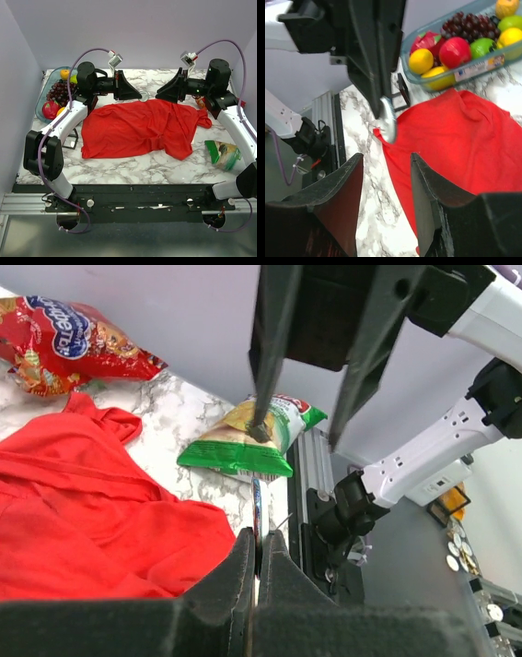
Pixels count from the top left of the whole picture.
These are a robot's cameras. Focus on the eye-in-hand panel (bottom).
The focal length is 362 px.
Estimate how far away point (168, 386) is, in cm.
67.4
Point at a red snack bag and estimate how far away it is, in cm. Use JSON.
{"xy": [65, 342], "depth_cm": 48.6}
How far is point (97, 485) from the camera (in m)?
0.456
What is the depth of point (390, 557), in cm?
76.7
